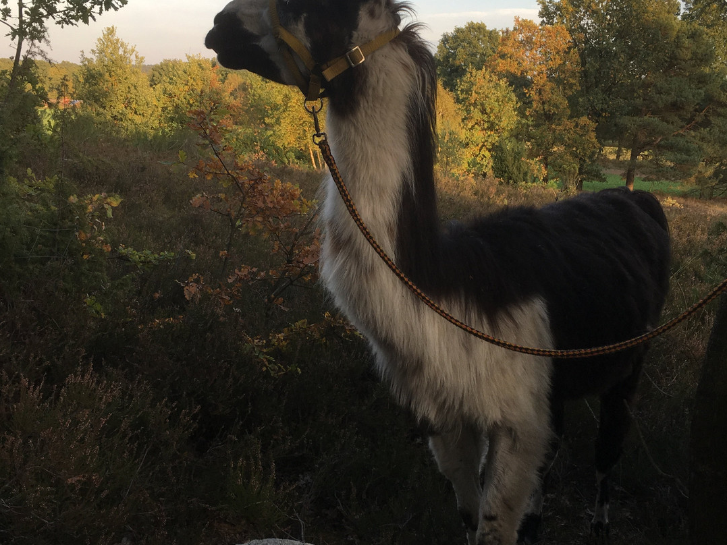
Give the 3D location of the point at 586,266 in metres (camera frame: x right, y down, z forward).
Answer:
(1.14, -0.03, 2.94)

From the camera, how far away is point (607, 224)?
3.42 m

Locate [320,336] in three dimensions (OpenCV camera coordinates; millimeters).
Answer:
(-345, 515, 4594)

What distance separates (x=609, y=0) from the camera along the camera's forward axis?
120 feet

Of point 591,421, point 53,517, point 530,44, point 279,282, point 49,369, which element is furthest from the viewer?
point 530,44

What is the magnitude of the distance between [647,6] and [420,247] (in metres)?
40.7

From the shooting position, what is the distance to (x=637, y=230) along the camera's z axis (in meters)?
3.60

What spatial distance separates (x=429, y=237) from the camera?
7.54ft

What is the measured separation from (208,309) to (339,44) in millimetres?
2573

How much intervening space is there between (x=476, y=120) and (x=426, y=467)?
2188 centimetres

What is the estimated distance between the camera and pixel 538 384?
2527 millimetres

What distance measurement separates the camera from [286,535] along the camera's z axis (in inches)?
121

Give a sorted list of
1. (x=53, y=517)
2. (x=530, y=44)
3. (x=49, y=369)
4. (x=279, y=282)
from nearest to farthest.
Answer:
(x=53, y=517) < (x=49, y=369) < (x=279, y=282) < (x=530, y=44)

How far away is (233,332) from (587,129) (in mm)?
30162

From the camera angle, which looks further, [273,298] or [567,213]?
[273,298]

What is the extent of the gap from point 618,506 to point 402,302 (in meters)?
2.64

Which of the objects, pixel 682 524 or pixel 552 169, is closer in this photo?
pixel 682 524

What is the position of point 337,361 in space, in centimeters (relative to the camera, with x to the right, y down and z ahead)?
(-19, 67, 434)

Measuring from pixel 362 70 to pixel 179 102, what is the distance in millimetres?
18823

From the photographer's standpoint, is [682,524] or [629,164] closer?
[682,524]

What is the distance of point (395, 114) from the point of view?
2.18m

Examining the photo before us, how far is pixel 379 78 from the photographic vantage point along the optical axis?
2166 mm

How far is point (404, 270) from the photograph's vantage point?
2.20 m
